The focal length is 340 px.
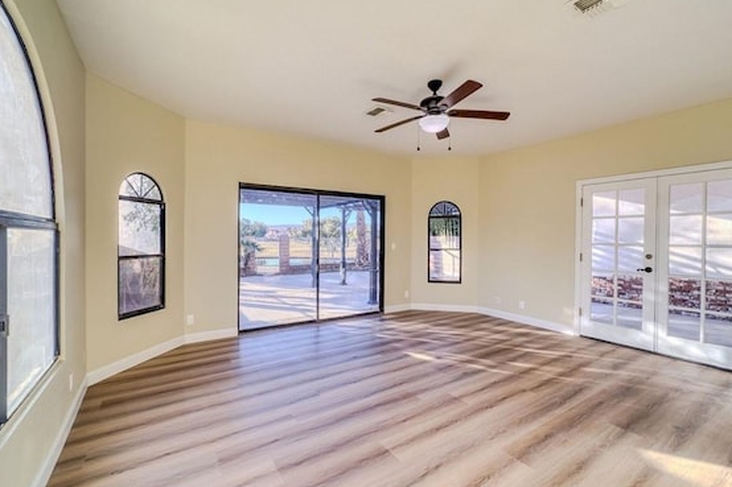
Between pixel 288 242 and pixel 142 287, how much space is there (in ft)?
8.10

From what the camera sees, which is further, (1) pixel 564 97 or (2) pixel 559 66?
(1) pixel 564 97

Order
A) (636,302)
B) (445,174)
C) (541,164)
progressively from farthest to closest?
(445,174) > (541,164) > (636,302)

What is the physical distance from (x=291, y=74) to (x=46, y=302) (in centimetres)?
255

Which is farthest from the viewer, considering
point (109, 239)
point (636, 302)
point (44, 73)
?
point (636, 302)

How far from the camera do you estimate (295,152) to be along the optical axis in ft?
17.2

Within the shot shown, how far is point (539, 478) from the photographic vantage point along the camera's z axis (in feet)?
6.60

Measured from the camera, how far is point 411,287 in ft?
21.7

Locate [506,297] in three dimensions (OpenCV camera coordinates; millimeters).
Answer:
(2410, 928, 5916)

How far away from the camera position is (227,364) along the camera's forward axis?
3700 millimetres

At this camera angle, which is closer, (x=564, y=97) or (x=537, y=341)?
(x=564, y=97)

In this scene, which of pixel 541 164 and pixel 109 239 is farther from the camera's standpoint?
pixel 541 164

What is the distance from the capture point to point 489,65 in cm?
294

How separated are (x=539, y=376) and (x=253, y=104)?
13.8 feet

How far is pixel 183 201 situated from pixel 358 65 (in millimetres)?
2879

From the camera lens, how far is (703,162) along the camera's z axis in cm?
383

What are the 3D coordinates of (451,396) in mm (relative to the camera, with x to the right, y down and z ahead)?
(743, 1341, 3016)

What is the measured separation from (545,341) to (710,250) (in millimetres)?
2033

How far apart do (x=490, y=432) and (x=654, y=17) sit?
3077mm

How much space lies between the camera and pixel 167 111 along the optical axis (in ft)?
13.3

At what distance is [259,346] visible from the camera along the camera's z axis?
4351 millimetres

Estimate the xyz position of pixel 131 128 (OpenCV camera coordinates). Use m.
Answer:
(-2.50, -1.22, 3.60)

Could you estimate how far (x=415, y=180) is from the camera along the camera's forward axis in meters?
6.56
